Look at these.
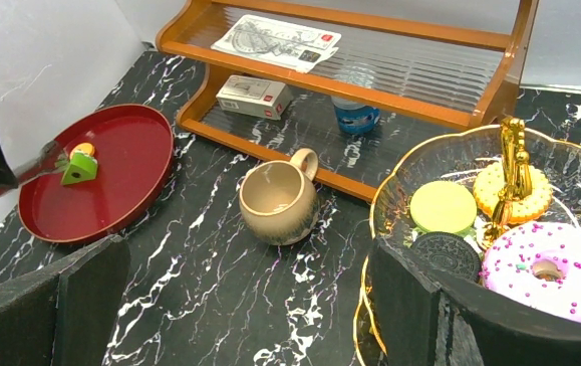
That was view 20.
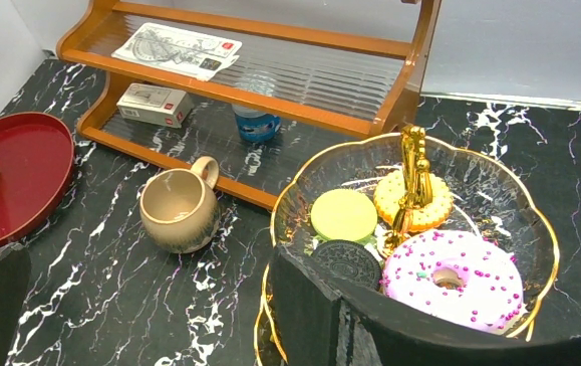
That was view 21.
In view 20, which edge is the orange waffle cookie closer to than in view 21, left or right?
right
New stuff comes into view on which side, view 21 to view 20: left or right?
left
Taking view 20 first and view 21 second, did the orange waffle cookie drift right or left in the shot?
left
